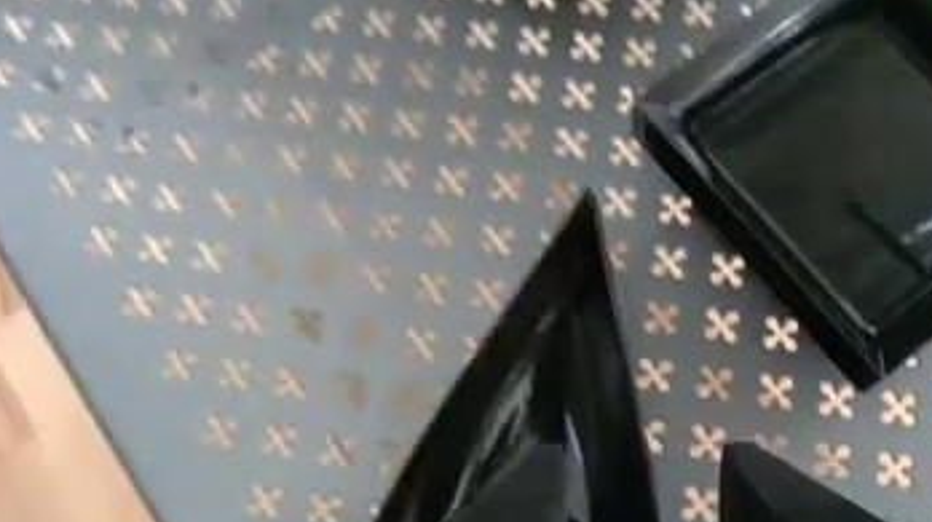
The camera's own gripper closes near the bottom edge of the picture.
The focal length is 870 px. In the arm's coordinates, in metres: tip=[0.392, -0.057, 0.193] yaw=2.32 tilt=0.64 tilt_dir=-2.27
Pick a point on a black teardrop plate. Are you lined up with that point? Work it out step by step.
Black teardrop plate: pixel (528, 413)
Going straight down, the gripper lands at: (663, 519)
Gap right in the image ≈ -0.023 m
Gap up in the image ≈ 0.017 m
Image right, in the arm's axes = (cos(yaw), sin(yaw)) = (cos(2.32), sin(2.32)) = (-0.681, 0.732)
Image up, in the arm's axes = (-sin(yaw), cos(yaw)) = (-0.732, -0.681)
Move = gap right × image right + gap up × image up = -0.023 × (-0.681, 0.732) + 0.017 × (-0.732, -0.681) = (0.003, -0.028) m
Goal = tip + move = (0.392, -0.057) + (0.003, -0.028) = (0.395, -0.085) m
Distance to move = √(0.003² + (-0.028)²) = 0.028 m
Lined up (within 0.02 m)? 0.028 ≥ 0.02, so no
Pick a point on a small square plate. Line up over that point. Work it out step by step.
Small square plate: pixel (901, 135)
Going straight down, the gripper lands at: (663, 519)
Gap right in the image ≈ 0.043 m
Gap up in the image ≈ 0.065 m
Image right, in the arm's axes = (cos(yaw), sin(yaw)) = (cos(2.32), sin(2.32)) = (-0.681, 0.732)
Image up, in the arm's axes = (-sin(yaw), cos(yaw)) = (-0.732, -0.681)
Move = gap right × image right + gap up × image up = 0.043 × (-0.681, 0.732) + 0.065 × (-0.732, -0.681) = (-0.077, -0.013) m
Goal = tip + move = (0.392, -0.057) + (-0.077, -0.013) = (0.315, -0.070) m
Distance to move = √((-0.077)² + (-0.013)²) = 0.078 m
Lined up before the move (within 0.02 m)? 0.078 ≥ 0.02, so no
